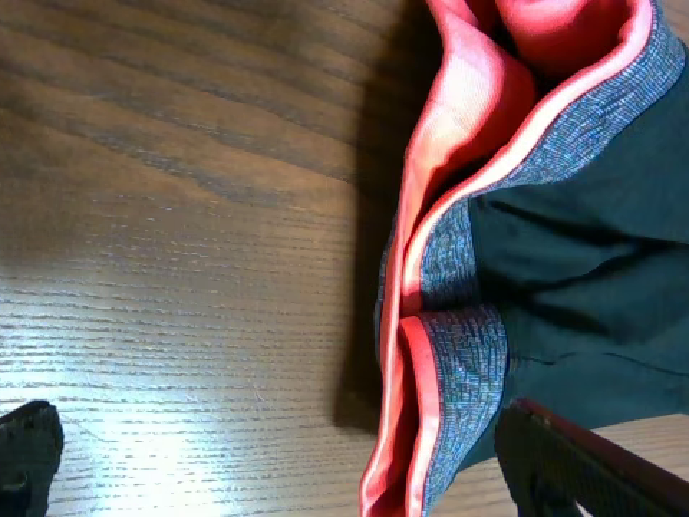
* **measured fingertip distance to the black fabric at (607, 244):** 22.9 centimetres
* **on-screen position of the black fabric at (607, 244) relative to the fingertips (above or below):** above
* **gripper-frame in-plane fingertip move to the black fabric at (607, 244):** right by 17.1 centimetres, then down by 2.7 centimetres
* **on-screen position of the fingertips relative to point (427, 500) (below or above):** above
